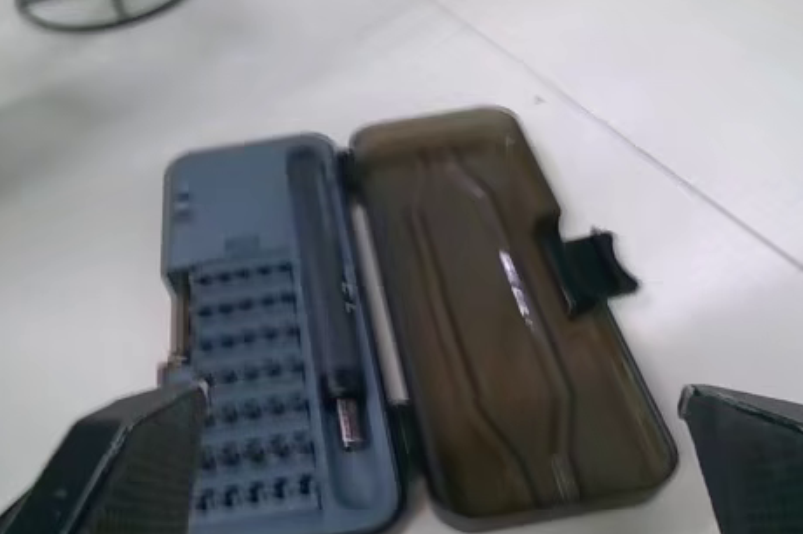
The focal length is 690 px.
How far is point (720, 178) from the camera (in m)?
0.325
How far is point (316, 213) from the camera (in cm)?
29.7
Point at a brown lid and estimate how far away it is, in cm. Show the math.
Pixel: (512, 309)
Endpoints: (397, 341), (633, 282)
Apparent size = sqrt((633 - 397)^2 + (341 - 282)^2) = 243 px
True size: about 10.0 cm
Distance = focal length * true size / apparent size = 690 * 10.0 / 243 = 28.4 cm
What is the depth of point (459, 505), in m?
0.225
